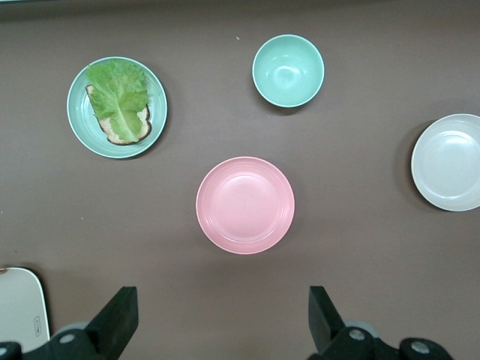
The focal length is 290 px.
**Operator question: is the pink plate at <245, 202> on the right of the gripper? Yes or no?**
yes

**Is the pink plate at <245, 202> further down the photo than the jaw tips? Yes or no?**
no

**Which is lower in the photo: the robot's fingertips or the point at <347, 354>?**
the point at <347, 354>

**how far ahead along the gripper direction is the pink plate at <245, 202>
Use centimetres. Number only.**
43.5

